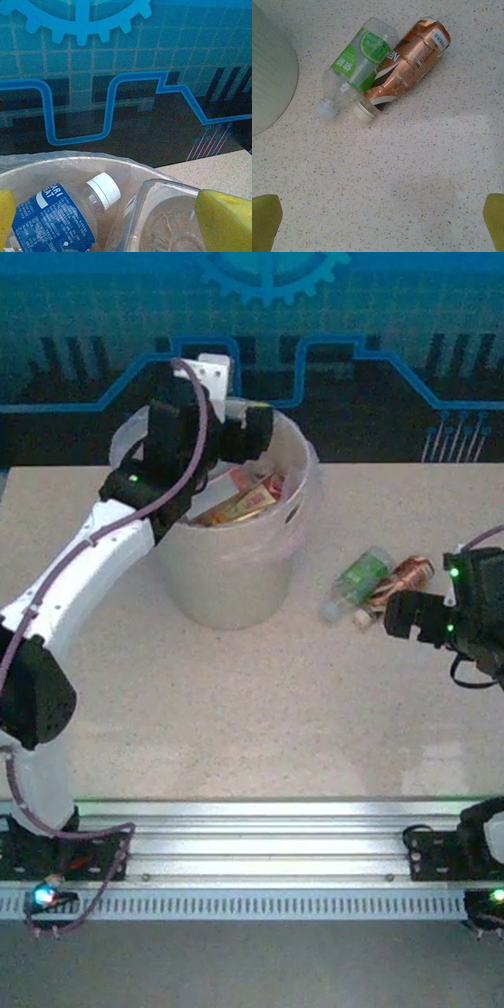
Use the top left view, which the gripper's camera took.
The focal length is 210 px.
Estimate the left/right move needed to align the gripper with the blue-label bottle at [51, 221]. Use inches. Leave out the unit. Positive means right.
-1.5
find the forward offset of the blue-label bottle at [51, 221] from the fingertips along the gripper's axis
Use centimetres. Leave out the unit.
3.3
